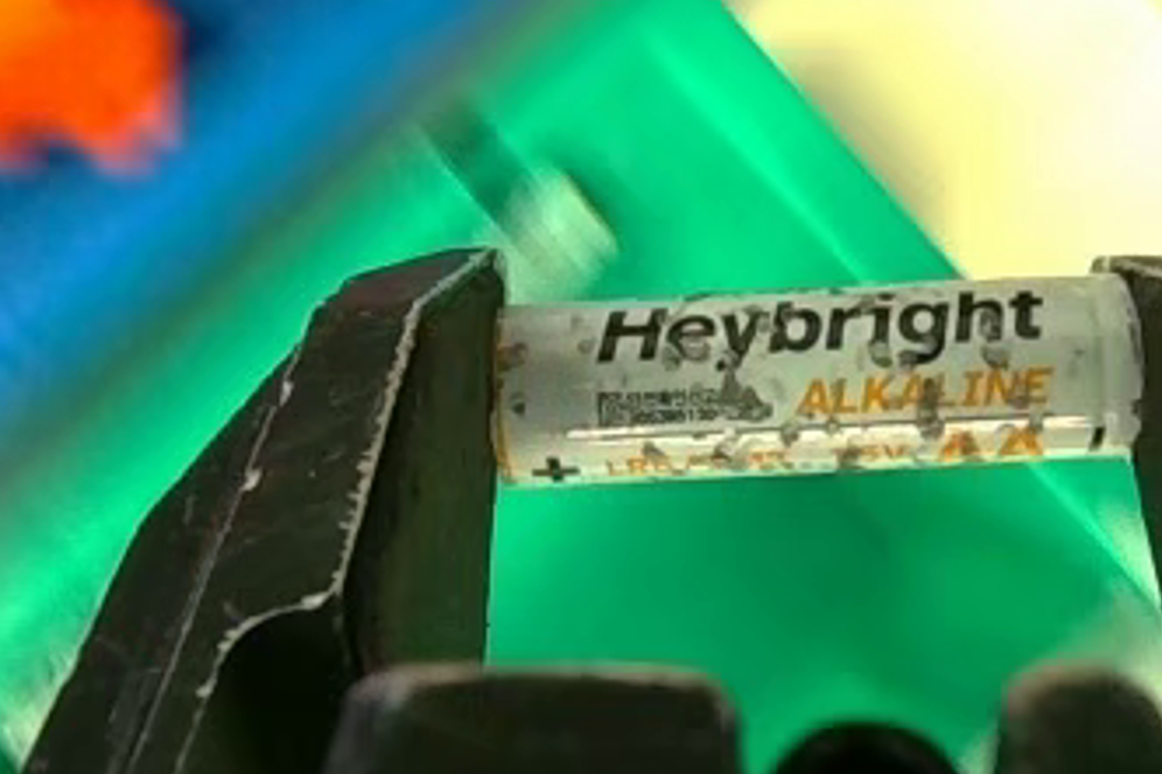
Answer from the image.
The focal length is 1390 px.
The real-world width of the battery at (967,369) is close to 0.013 metres.
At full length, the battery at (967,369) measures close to 0.047 metres.
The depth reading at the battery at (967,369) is 0.102 metres.
